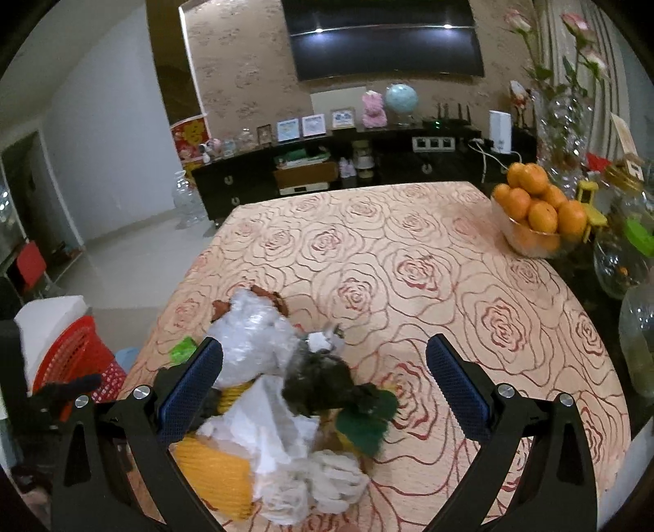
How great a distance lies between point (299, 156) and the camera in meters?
1.34

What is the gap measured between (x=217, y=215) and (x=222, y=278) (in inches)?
49.38

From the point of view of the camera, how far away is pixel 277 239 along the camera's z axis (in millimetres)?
474

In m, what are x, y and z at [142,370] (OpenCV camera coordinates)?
(-0.257, 0.141, 0.265)

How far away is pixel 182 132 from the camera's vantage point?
1.52 m

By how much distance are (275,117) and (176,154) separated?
0.90 metres

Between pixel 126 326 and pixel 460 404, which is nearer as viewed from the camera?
pixel 460 404

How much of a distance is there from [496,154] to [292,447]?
150.1cm

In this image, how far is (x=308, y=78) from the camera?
1210 mm

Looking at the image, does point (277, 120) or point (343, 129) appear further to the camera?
point (277, 120)

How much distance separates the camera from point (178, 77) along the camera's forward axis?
123.5 cm

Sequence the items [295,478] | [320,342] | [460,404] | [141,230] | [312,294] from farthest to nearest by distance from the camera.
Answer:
1. [141,230]
2. [312,294]
3. [320,342]
4. [295,478]
5. [460,404]

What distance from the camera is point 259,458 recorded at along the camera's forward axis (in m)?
0.15

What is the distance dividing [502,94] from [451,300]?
1.92 meters

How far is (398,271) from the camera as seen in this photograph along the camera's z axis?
0.34 meters

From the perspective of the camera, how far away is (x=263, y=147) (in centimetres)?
127.3

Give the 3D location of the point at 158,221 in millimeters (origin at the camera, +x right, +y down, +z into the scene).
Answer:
(-1637, -472, 2057)

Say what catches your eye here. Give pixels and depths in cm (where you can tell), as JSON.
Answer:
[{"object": "rose-patterned tablecloth", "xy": [429, 262], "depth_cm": 34.8}, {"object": "clear plastic bag", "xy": [254, 332]}, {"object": "white cushioned bench", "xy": [49, 315]}, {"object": "crumpled black bag", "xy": [319, 385], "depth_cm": 16.7}, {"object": "dark TV cabinet", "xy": [395, 165], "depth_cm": 118.2}, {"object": "green wrapper", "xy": [182, 348], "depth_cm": 27.4}]
